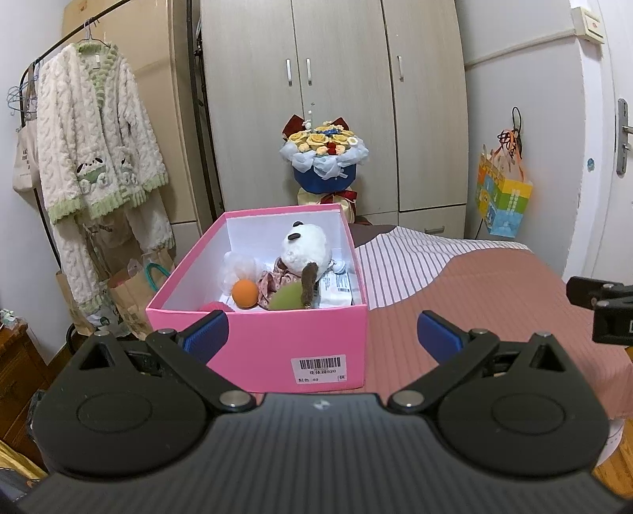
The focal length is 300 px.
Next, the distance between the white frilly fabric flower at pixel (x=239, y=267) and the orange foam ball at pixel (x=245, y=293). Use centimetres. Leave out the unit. 5.0
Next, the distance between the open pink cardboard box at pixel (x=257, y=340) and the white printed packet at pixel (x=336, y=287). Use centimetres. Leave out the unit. 16.5
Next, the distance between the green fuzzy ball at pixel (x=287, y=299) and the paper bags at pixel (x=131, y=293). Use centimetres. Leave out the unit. 92.9
